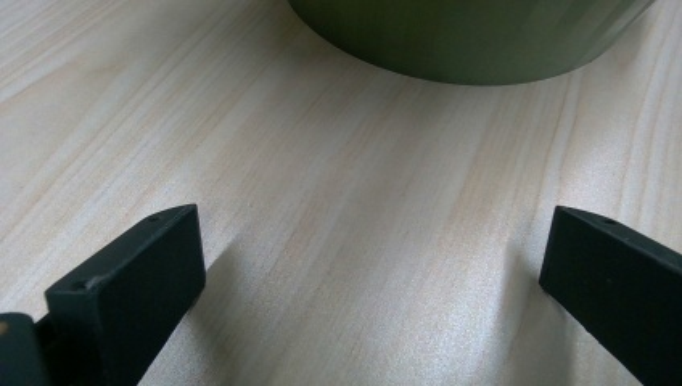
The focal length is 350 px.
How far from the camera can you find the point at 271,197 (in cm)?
11.1

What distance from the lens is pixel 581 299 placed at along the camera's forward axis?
7.6cm

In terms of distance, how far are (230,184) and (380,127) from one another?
54mm

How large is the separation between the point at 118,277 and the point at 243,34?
0.389ft

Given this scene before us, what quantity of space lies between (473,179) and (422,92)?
3.9cm

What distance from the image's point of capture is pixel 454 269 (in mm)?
101

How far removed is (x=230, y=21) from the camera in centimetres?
14.8

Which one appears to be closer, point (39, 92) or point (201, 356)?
point (201, 356)

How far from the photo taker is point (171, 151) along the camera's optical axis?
118 mm

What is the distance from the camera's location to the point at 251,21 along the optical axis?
147 millimetres

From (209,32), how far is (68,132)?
6.5cm

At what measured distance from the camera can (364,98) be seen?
129 millimetres

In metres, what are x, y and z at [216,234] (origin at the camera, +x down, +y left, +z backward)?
(0.012, 0.038, -0.105)

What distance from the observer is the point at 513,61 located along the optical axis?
0.121 m

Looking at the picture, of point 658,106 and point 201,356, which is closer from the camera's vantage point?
point 201,356

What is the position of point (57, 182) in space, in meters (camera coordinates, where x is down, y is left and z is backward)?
(-0.003, 0.092, -0.112)

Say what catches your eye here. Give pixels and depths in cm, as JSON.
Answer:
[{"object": "bin", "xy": [475, 41], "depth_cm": 11.3}]
